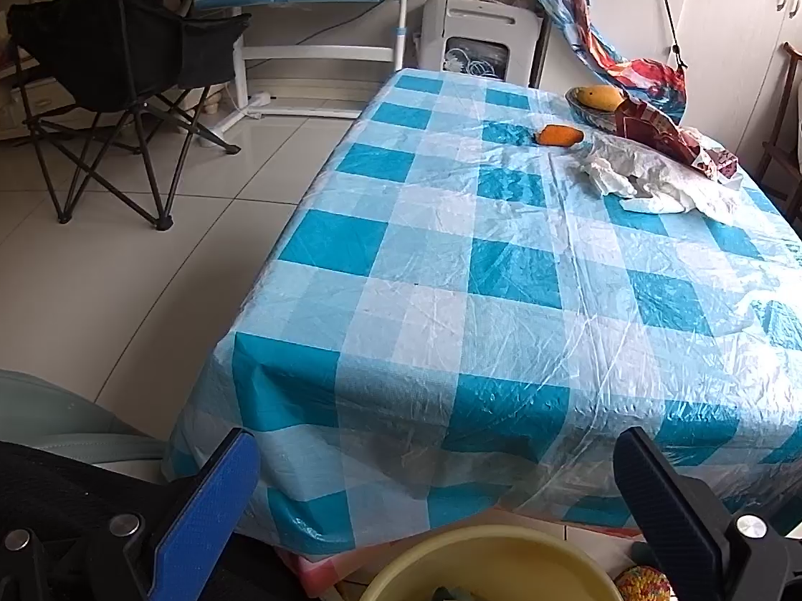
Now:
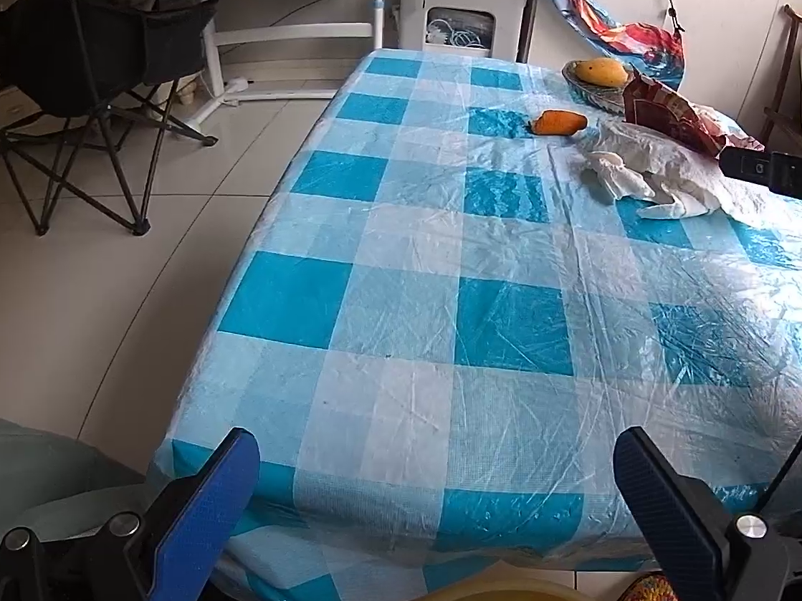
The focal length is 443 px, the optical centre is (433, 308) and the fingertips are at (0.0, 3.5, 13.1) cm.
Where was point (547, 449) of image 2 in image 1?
[540, 353]
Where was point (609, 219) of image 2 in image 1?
[596, 209]
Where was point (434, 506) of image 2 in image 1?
[450, 386]
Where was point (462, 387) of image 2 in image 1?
[474, 307]
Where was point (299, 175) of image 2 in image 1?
[341, 159]
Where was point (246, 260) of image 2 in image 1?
[300, 215]
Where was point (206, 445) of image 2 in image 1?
[263, 336]
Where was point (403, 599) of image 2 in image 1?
[406, 533]
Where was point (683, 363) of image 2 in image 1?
[654, 312]
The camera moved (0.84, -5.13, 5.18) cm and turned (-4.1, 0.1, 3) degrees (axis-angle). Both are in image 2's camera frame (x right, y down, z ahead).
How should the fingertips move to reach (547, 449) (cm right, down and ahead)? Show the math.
In image 1: (540, 353)
Lens distortion: small
With the camera's turn undone = (540, 353) rotated by (4.1, -0.1, -3) degrees = (540, 316)
Disparity in y = 316 - 449 = -133 px
Pixels from centre = 316 - 308 = 8 px
Depth = (focal length * move down - pixels from centre * move ahead) / disparity = (443 * (-5.13) - 8 * 5.18) / (-133) = (-2272.59 - 41.44) / (-133) = -2314.03 / (-133) = 17.4 cm
Right of the camera: about 4.8 cm
Down from the camera: about 5.9 cm
Offset = (right, down, depth) - fingertips = (4.8, 5.9, 17.4) - (0.0, 3.5, 13.1) = (4.8, 2.4, 4.3) cm
Between the fingers? no
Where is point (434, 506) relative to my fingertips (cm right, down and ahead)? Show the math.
In image 1: (450, 386)
Lens distortion: too large to triangulate
Depth by eye: about 15.0 cm
Right of the camera: about 0.0 cm
Down from the camera: about 7.2 cm
Offset = (right, down, depth) - fingertips = (0.0, 7.2, 15.0) - (0.0, 3.5, 13.1) = (0.0, 3.7, 1.9) cm
Between the fingers? no
